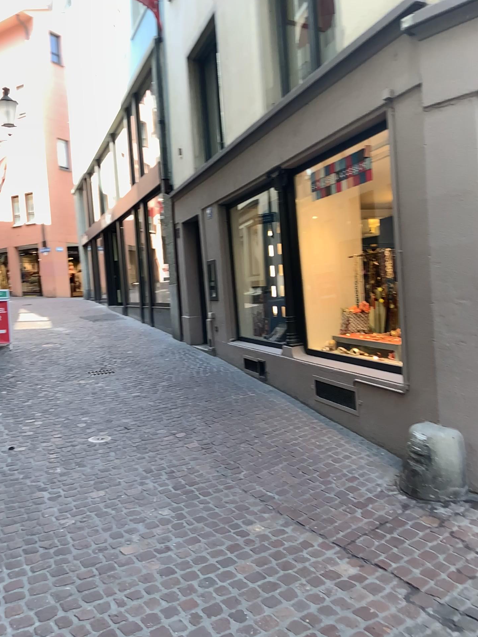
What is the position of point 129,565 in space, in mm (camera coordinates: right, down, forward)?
(-598, 1347, 2901)

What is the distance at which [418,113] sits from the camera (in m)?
3.62

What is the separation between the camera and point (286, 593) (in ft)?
8.72

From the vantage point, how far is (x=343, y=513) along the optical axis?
3.46 meters

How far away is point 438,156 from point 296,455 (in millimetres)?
2540

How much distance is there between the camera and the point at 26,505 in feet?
11.9

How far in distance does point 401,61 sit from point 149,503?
3565 mm

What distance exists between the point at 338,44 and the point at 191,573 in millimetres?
4202

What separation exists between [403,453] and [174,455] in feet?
6.15

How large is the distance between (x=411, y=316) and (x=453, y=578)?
1824 millimetres

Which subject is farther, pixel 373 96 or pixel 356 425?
pixel 356 425

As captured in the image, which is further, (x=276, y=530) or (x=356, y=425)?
(x=356, y=425)

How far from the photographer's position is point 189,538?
10.5 feet

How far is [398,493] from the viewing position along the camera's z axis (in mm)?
3654

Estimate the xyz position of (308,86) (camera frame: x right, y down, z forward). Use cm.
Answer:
(63, -210, 481)

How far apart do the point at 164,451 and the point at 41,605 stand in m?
2.11

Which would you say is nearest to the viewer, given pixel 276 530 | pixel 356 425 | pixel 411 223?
pixel 276 530

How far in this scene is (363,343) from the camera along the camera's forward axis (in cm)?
487

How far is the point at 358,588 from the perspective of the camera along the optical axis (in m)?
2.69

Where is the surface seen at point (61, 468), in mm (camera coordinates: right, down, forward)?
(-1418, 1200, 4260)

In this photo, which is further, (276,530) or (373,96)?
(373,96)

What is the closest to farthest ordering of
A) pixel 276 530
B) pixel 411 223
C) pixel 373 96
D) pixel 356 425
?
pixel 276 530
pixel 411 223
pixel 373 96
pixel 356 425

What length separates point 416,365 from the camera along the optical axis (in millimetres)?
3966
